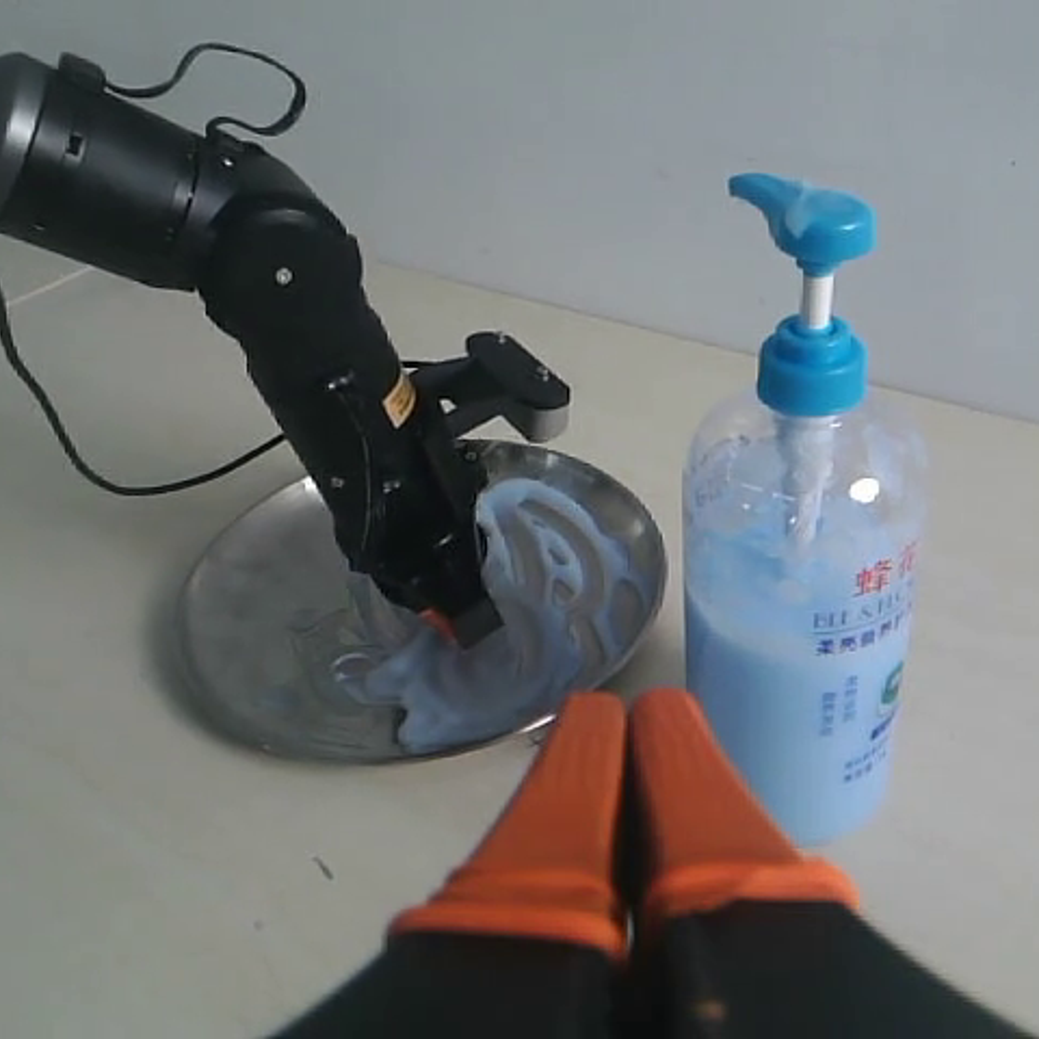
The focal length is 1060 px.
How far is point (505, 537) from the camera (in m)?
0.633
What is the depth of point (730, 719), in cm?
41.9
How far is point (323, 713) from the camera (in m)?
0.526
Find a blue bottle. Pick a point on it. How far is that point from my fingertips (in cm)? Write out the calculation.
Where the fingertips would meet: pixel (627, 777), depth ≈ 12.0 cm
Blue bottle: pixel (801, 609), depth ≈ 37.3 cm
Forward = object depth - fingertip depth = 37.3 - 12.0 = 25.3 cm
Right of the fingertips ≈ 6.4 cm
Down from the fingertips ≈ 1.2 cm
Straight-line distance = √(forward² + right² + down²) = √(25.3² + 6.4² + 1.2²) = 26.1 cm
